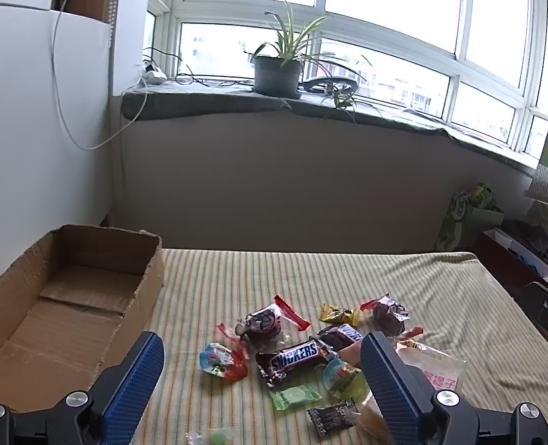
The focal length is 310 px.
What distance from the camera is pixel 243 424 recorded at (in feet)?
0.743

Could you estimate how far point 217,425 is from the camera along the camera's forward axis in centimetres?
22.1

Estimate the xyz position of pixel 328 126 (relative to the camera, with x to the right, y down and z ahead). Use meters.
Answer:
(0.147, -0.260, 0.810)

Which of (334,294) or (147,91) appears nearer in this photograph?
(334,294)

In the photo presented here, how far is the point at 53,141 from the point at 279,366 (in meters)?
0.531

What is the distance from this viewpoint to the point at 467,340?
34.8 centimetres

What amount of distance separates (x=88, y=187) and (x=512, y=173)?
4.644 feet

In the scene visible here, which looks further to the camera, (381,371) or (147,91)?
(147,91)

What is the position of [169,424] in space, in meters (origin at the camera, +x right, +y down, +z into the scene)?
(-0.089, 0.169, 0.213)

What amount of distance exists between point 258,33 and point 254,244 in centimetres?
107.0

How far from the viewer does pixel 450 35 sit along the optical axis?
4.592ft

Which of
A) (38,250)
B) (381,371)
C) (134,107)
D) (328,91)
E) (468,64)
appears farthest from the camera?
(468,64)

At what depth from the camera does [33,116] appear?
373mm

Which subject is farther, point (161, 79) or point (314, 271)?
point (161, 79)

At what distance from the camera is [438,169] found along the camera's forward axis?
0.919 metres

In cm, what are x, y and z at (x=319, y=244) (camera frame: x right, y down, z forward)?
(14.4, 6.7, 97.8)

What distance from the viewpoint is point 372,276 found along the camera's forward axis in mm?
454

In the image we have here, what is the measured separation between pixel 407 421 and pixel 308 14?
163.7 cm

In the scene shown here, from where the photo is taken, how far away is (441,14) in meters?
1.337

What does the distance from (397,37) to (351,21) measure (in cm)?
26.9

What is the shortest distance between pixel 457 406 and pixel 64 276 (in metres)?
0.436

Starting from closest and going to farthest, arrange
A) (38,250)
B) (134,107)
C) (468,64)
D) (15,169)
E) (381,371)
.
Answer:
(381,371), (38,250), (15,169), (134,107), (468,64)

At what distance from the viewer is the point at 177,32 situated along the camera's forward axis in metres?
1.249
